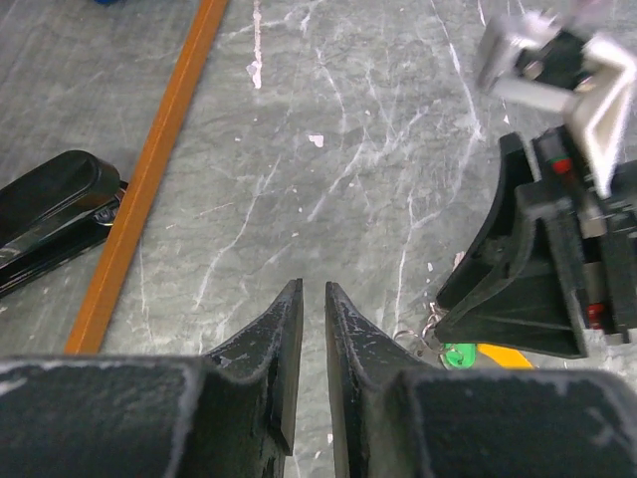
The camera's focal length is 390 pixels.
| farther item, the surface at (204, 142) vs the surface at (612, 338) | surface at (204, 142) |
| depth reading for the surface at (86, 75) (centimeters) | 30 |
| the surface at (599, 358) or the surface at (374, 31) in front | surface at (599, 358) |
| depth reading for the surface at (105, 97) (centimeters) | 30 |
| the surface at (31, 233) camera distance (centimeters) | 21 |
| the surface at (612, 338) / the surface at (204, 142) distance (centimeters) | 29 |
